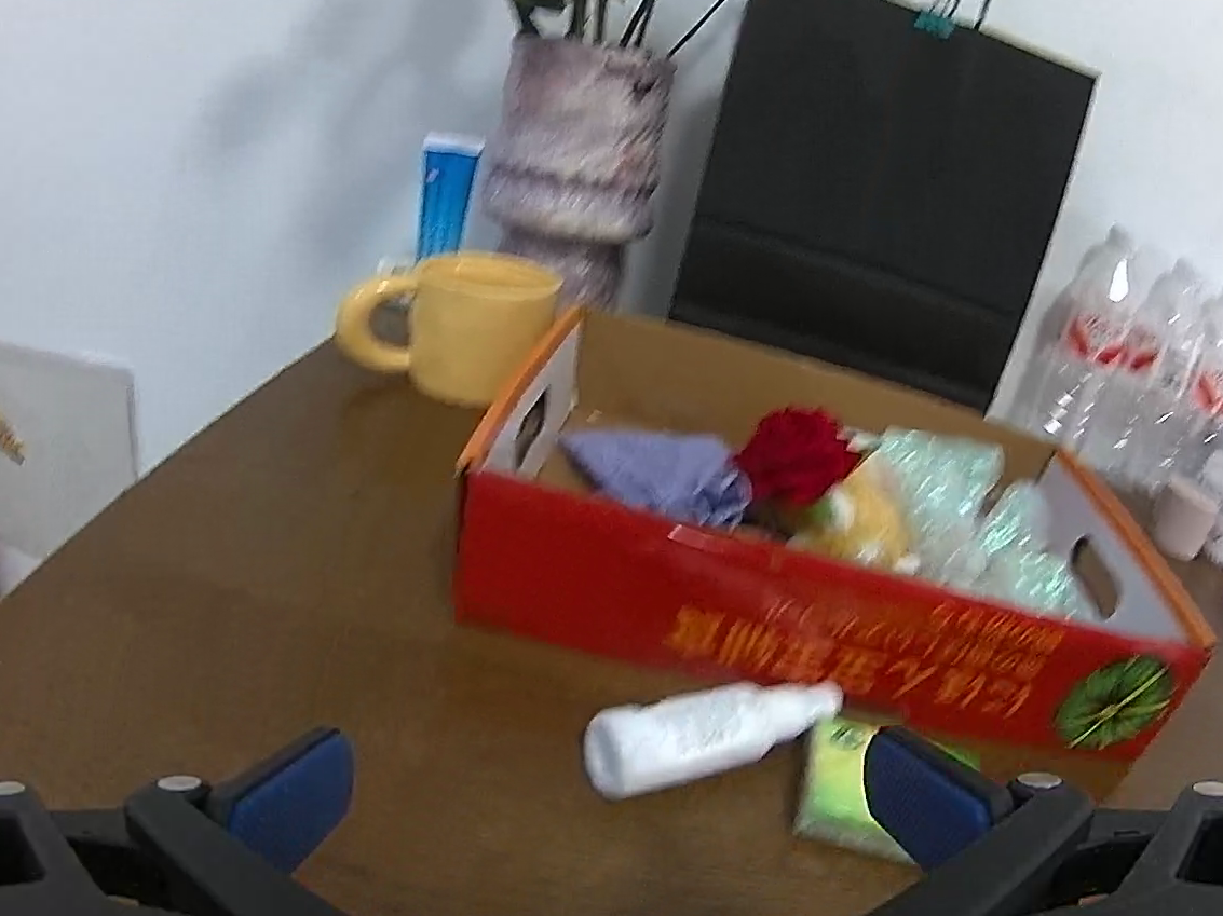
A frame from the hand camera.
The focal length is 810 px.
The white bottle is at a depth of 10 inches.
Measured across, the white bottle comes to 1 inch.
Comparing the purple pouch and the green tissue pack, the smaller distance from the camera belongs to the green tissue pack.
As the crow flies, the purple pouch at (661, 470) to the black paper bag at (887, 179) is 11 inches.
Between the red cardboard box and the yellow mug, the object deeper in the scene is the yellow mug.
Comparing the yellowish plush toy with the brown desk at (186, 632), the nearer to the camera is the brown desk.
